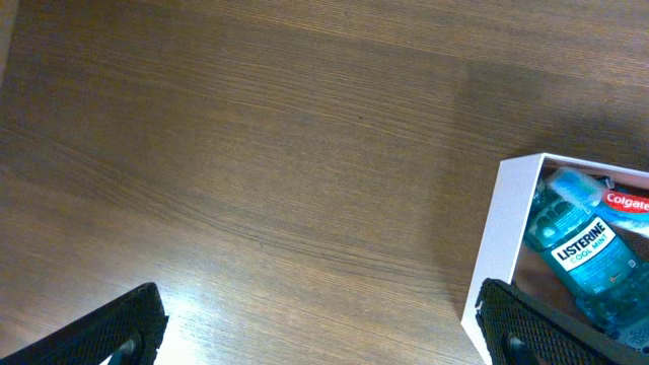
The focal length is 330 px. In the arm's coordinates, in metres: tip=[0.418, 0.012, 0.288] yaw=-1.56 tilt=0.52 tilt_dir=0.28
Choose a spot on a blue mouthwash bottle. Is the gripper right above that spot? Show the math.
Blue mouthwash bottle: pixel (600, 269)
Where the gripper would land: (363, 222)
Gap right in the picture ≈ 0.231 m
Gap up in the picture ≈ -0.038 m
Picture right, in the arm's axes = (cos(yaw), sin(yaw)) = (cos(-1.56), sin(-1.56)) = (0.011, -1.000)
Picture up, in the arm's axes = (-sin(yaw), cos(yaw)) = (1.000, 0.011)
Move = gap right × picture right + gap up × picture up = 0.231 × (0.011, -1.000) + (-0.038) × (1.000, 0.011) = (-0.035, -0.231) m
Target = tip + move = (0.418, 0.012) + (-0.035, -0.231) = (0.383, -0.219) m
Distance to move = √((-0.035)² + (-0.231)²) = 0.234 m
Lined up (within 0.02 m)? 0.234 ≥ 0.02, so no
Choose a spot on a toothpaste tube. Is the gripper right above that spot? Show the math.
Toothpaste tube: pixel (621, 207)
Where the gripper would land: (363, 222)
Gap right in the picture ≈ 0.239 m
Gap up in the picture ≈ 0.021 m
Picture right, in the arm's axes = (cos(yaw), sin(yaw)) = (cos(-1.56), sin(-1.56)) = (0.011, -1.000)
Picture up, in the arm's axes = (-sin(yaw), cos(yaw)) = (1.000, 0.011)
Move = gap right × picture right + gap up × picture up = 0.239 × (0.011, -1.000) + 0.021 × (1.000, 0.011) = (0.024, -0.239) m
Target = tip + move = (0.418, 0.012) + (0.024, -0.239) = (0.442, -0.227) m
Distance to move = √(0.024² + (-0.239)²) = 0.240 m
Lined up (within 0.02 m)? 0.240 ≥ 0.02, so no
